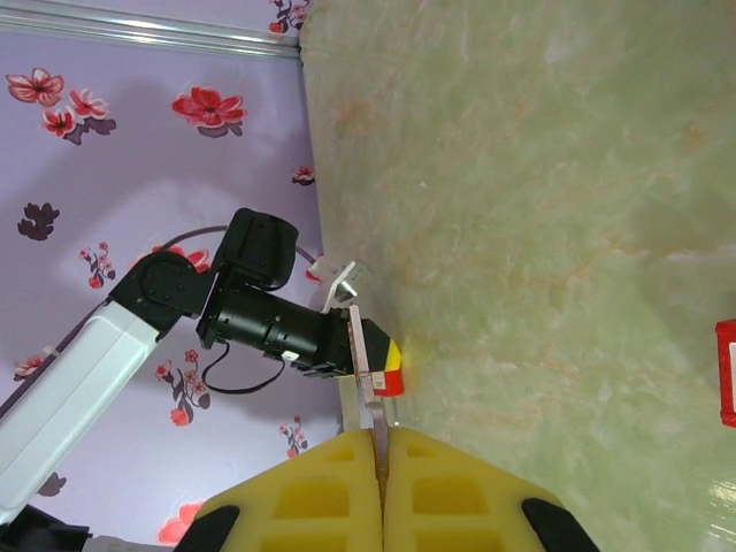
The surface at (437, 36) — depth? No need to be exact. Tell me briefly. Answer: Estimated at 15 inches.
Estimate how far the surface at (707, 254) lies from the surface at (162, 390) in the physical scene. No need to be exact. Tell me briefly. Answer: Best guess: 28 inches.
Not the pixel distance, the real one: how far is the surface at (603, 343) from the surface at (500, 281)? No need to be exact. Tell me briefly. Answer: ~4 inches
